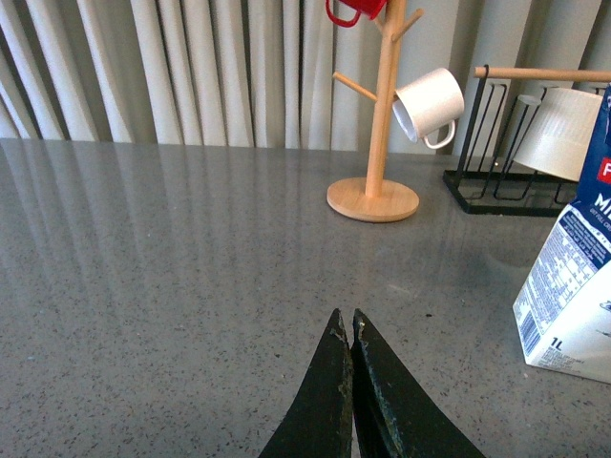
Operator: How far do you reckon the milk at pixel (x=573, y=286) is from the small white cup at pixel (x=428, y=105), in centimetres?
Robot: About 27 centimetres.
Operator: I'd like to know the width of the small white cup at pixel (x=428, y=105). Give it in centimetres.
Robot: About 9 centimetres.
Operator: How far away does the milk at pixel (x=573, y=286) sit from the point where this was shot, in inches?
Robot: About 10 inches.
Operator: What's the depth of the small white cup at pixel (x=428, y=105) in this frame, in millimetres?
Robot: About 450 millimetres.
